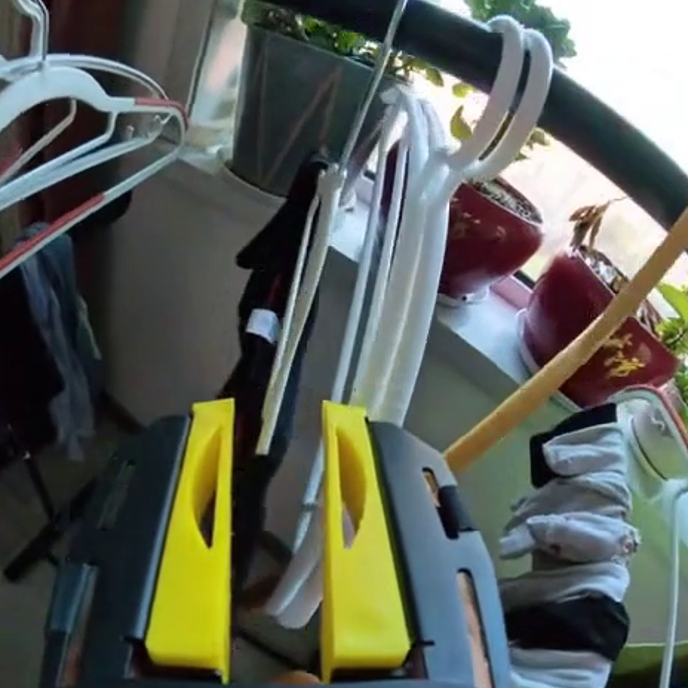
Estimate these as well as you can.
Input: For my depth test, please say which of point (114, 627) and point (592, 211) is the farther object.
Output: point (592, 211)
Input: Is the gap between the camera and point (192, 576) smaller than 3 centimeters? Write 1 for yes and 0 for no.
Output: 0
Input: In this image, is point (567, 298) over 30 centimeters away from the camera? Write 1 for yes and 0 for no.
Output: 1
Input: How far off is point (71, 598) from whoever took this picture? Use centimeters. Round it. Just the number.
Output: 5
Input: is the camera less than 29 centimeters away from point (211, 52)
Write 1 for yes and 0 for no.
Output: 0
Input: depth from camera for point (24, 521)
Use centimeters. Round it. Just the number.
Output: 86
